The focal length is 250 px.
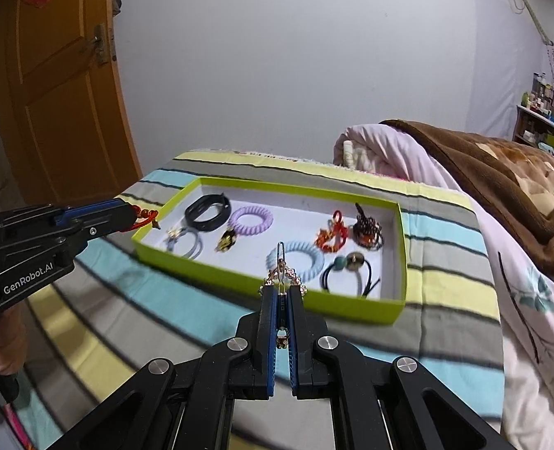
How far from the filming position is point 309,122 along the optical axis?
126.4 cm

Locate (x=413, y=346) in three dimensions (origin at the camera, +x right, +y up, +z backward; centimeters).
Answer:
(11.3, -10.0, -16.9)

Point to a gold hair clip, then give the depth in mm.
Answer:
[281,271], 140 mm

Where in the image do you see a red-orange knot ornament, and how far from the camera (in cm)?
(332, 236), 27.7 cm

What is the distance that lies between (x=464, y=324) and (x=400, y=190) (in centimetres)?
23.9

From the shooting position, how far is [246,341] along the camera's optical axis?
0.254 ft

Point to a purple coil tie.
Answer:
[251,218]

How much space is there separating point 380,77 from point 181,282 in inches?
54.78

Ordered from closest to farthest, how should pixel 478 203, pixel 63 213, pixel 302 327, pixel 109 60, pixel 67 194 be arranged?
pixel 302 327
pixel 63 213
pixel 478 203
pixel 109 60
pixel 67 194

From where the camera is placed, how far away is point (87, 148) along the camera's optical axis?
882 mm

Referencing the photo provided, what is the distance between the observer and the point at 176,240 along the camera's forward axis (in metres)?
0.286

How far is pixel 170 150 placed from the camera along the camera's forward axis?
4.201ft

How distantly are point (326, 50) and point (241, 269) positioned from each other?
1.229m

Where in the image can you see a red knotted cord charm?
[144,213]

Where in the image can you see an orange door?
[62,89]

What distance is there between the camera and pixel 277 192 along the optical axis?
32.9cm

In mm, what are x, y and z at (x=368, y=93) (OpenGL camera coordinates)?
(488, 713, -1175)

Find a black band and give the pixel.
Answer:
[207, 208]

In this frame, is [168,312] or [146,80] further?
[146,80]

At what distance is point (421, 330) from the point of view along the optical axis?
7.06 inches

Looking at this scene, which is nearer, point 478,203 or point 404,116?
point 478,203

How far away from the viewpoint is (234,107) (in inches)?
46.37

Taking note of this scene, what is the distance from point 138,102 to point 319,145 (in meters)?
1.023
